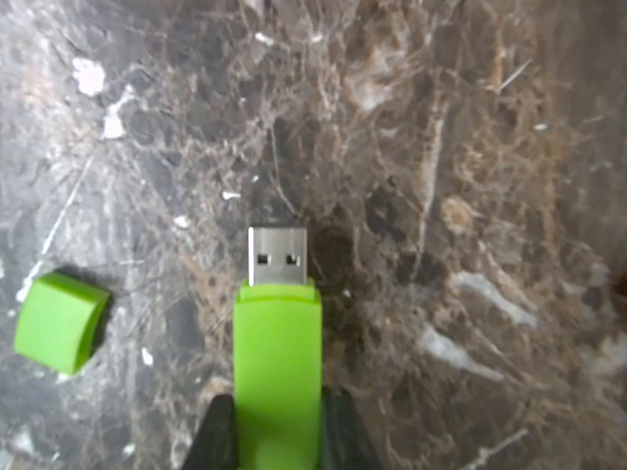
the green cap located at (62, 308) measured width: 1.8 centimetres
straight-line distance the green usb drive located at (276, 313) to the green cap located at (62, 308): 5.4 centimetres
